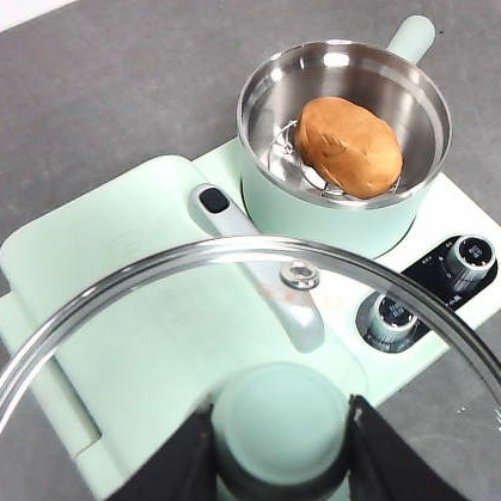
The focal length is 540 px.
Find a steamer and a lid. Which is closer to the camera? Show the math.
Steamer: at (309, 221), depth ≈ 39.0 cm
Lid: at (129, 396), depth ≈ 35.3 cm
Compare the depths: 35.3 < 39.0
Closer to the camera: lid
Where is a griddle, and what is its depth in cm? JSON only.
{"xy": [147, 347], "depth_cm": 36.5}
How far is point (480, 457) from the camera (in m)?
0.430
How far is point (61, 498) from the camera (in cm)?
40.4
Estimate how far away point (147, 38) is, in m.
0.611
